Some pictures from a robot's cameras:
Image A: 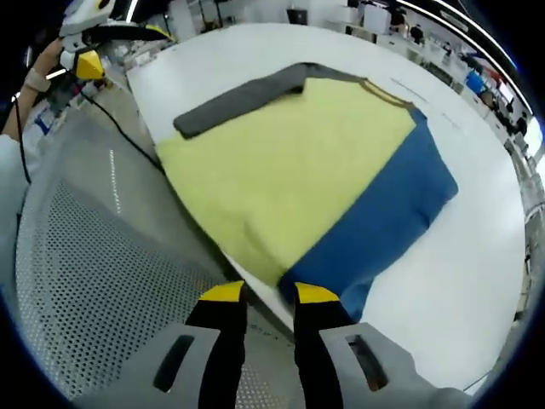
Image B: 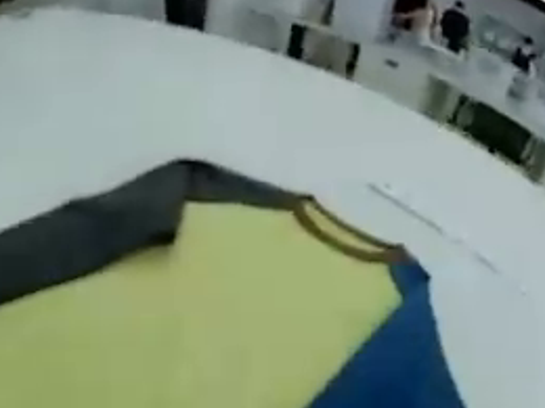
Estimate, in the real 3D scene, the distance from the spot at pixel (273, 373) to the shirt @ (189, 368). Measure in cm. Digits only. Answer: 6.0
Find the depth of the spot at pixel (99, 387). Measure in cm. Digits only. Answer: 24.4
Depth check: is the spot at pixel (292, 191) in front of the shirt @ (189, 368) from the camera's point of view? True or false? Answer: False.
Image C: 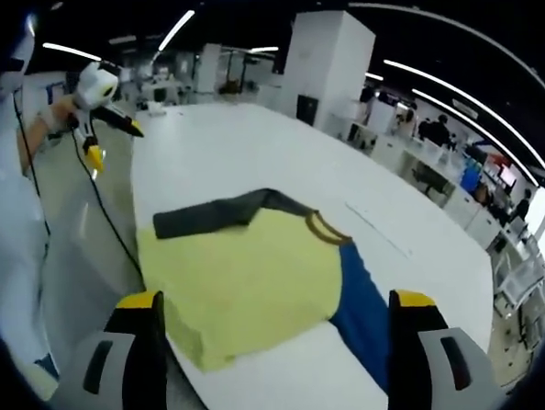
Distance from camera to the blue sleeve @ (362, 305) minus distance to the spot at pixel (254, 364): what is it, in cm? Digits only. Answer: 9.9
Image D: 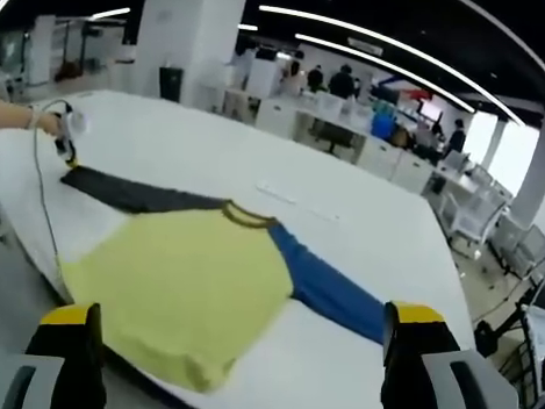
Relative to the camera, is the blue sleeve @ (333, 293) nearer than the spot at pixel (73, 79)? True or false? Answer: True.
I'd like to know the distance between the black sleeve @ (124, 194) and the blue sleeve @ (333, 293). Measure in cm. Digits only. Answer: 51.7
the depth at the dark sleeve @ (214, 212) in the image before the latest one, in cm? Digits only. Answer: 44.6
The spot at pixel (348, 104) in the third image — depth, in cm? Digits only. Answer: 233.1
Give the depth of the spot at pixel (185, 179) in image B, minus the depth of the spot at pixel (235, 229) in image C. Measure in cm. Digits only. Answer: 6.4
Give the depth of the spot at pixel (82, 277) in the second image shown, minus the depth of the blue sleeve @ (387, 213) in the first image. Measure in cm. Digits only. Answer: 17.7
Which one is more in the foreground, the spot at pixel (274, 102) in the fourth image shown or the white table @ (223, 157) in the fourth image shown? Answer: white table @ (223, 157) in the fourth image shown
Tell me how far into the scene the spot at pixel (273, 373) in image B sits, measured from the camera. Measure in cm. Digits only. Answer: 29.5
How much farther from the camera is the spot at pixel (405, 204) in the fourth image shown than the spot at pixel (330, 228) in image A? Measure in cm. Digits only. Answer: 82.2
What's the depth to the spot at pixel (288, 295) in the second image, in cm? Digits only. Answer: 37.1
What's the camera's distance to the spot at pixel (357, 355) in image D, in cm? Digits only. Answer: 34.1
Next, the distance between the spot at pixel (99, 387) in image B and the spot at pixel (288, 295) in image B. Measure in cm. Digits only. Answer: 17.9
